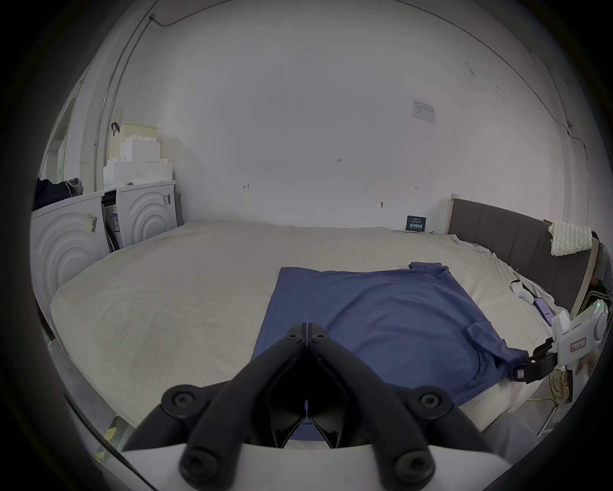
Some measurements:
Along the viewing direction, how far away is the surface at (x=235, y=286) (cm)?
I'd estimate 46.4cm.
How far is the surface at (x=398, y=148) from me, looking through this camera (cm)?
Roughly 106.5cm from the viewpoint.
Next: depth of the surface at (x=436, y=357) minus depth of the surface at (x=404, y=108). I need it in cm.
My estimate is -70.4cm.
